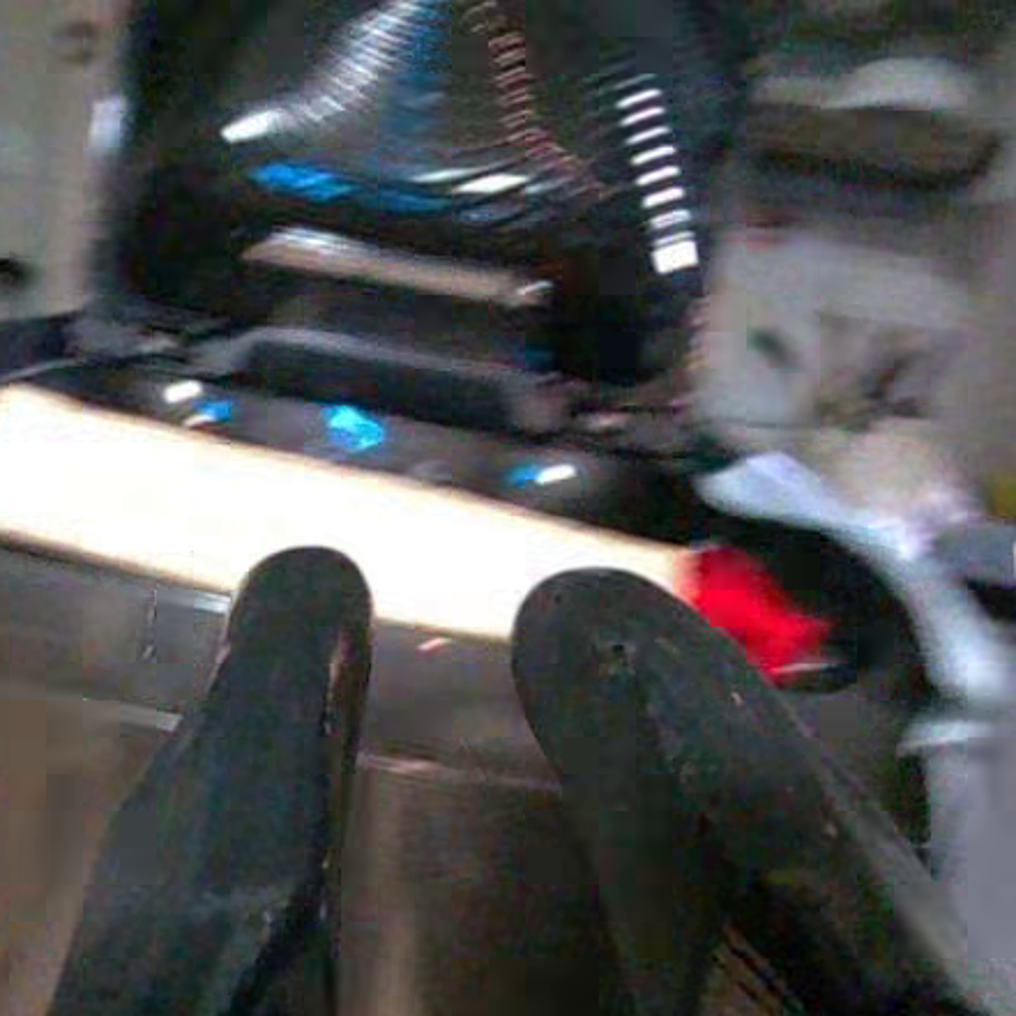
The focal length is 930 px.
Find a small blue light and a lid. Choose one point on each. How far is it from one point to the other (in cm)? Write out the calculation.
Small blue light: at (355, 431), depth ~ 76.5 cm
Lid: at (498, 160), depth ~ 70.9 cm
Gap across the image ~ 22.9 cm
Depth gap = 76.5 - 70.9 = 5.6 cm
Straight-line distance = sqrt(gap across the image**2 + depth gap**2) = sqrt(22.9**2 + 5.6**2) = 23.6 cm
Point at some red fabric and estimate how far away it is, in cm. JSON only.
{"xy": [733, 611], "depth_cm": 41.8}
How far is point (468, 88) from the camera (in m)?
0.71
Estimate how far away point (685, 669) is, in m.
0.07
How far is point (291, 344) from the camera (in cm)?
76.3
